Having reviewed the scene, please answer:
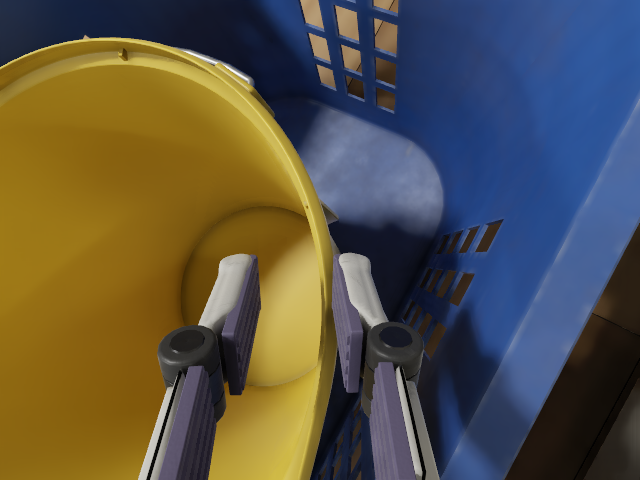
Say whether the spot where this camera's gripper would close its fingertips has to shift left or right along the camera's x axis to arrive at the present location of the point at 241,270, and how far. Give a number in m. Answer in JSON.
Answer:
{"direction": "left", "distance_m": 0.018}

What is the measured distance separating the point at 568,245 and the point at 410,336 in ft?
0.244

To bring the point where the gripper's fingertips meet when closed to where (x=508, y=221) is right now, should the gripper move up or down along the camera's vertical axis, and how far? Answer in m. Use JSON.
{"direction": "up", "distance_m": 0.032}

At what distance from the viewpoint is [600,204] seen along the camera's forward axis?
0.132m

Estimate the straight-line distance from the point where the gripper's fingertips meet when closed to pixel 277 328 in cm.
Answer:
30.3

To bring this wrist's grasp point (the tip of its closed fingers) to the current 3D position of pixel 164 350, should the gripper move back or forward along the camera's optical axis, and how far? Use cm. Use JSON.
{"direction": "back", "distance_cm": 3.9}

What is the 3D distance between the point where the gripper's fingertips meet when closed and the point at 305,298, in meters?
0.291

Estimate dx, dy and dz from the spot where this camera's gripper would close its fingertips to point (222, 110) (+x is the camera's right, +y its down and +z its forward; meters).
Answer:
(-0.047, -0.096, 0.082)

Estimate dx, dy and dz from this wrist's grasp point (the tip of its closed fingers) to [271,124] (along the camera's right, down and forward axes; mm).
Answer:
(-13, -73, 33)

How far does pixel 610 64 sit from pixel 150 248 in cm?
39.5

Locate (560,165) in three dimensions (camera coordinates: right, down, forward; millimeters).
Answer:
(107, -33, 170)

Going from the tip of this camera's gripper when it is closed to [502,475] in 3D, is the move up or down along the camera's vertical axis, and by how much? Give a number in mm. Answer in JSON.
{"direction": "down", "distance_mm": 57}

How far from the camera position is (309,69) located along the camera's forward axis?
397mm

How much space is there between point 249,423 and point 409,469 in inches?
11.52

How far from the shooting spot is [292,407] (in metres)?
0.306

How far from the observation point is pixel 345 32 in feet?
1.494

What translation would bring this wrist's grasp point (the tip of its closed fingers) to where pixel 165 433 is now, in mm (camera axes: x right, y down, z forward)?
(-22, 16, -58)

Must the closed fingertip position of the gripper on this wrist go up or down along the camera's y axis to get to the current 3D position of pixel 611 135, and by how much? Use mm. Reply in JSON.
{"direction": "up", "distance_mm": 60}

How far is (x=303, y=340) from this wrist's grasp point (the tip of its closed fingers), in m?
0.296

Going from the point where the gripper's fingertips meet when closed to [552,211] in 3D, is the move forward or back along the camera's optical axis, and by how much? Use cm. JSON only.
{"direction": "forward", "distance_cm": 1.9}
